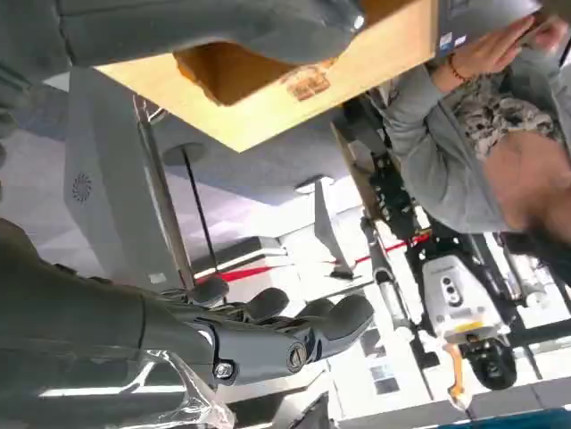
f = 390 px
Which object has the greater depth, the point at (x=496, y=357) or the point at (x=314, y=78)? Reply in plain English. Of the point at (x=496, y=357) and the point at (x=314, y=78), the more distant from the viewpoint is the point at (x=496, y=357).
What is the distance between the camera and the point at (x=481, y=316)? [meters] No need to be exact. Reply in plain English. The depth at the point at (x=481, y=316) is 1.7 meters.
What's the depth of the point at (x=95, y=185) in this frame? [meters] No need to be exact. Reply in plain English. From where the picture was taken, the point at (x=95, y=185) is about 1.2 meters away.
What's nearer the camera in this picture, the point at (x=138, y=280) or the point at (x=488, y=292)? Reply in plain English. Looking at the point at (x=138, y=280) and the point at (x=488, y=292), the camera sits closer to the point at (x=138, y=280).
Is the point at (x=478, y=295) less than 1.1 meters out from the lens? (yes/no) no
